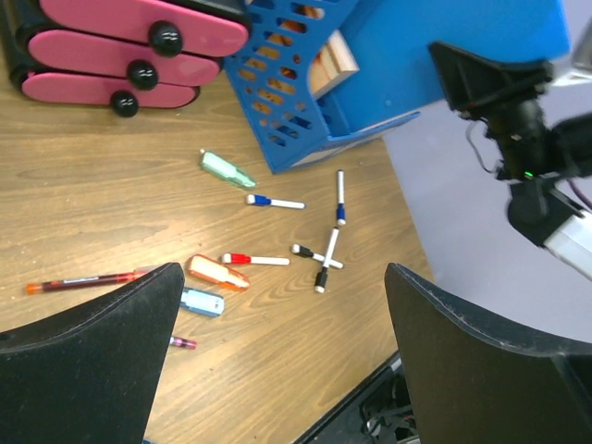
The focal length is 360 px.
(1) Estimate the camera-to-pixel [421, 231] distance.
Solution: 85.9 cm.
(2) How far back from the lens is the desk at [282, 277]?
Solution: 53.2 cm.
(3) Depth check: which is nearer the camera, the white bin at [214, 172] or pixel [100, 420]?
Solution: No white bin in view.
